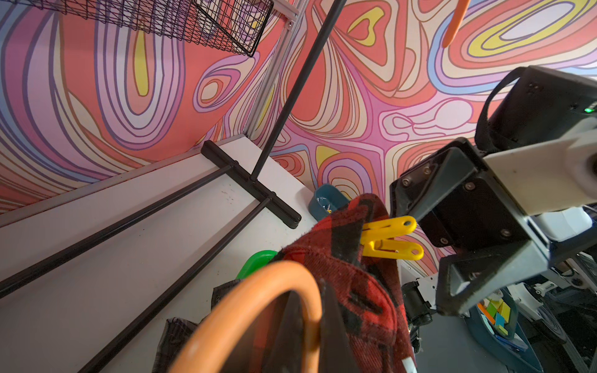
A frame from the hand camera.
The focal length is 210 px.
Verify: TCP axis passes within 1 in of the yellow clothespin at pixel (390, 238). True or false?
False.
